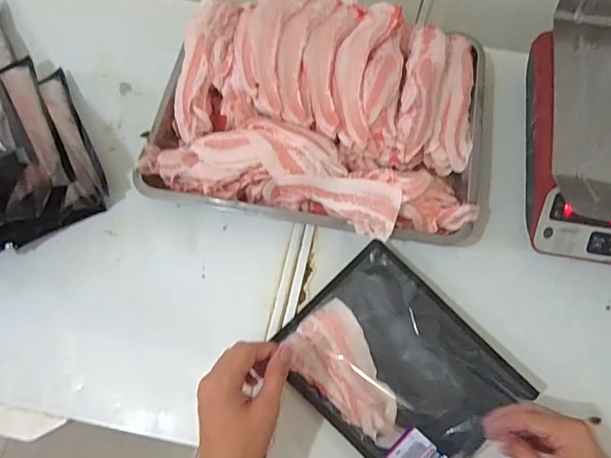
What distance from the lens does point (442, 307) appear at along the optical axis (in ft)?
1.71

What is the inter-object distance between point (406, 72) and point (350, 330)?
0.35 metres

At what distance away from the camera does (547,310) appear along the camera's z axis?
0.53 m

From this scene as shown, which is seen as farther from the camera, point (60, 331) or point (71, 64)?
point (71, 64)

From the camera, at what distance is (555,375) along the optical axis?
51.2cm

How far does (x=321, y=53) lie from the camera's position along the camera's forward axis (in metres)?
0.59

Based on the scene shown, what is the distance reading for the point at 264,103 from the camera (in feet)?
1.89

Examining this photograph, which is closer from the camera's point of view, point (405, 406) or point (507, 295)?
point (405, 406)

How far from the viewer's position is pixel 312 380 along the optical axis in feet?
1.71

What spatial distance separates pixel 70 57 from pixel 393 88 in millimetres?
496

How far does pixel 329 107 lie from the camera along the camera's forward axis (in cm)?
58.0

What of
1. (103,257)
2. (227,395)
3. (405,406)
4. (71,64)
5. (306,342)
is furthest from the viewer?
(71,64)

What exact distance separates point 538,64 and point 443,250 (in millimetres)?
290

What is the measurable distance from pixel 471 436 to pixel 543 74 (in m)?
0.46

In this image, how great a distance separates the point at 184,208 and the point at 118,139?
0.490 feet

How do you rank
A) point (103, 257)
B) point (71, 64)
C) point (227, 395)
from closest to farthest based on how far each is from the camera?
point (227, 395) < point (103, 257) < point (71, 64)

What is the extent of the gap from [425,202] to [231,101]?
289mm

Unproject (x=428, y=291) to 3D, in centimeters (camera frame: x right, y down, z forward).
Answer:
(14.8, 7.5, 52.9)

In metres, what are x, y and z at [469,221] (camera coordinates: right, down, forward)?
(0.201, -0.009, 0.538)

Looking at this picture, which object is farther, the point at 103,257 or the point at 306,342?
the point at 103,257

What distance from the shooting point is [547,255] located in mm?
538

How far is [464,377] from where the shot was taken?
475 millimetres

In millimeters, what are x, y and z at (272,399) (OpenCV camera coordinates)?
(-31, 163, 430)
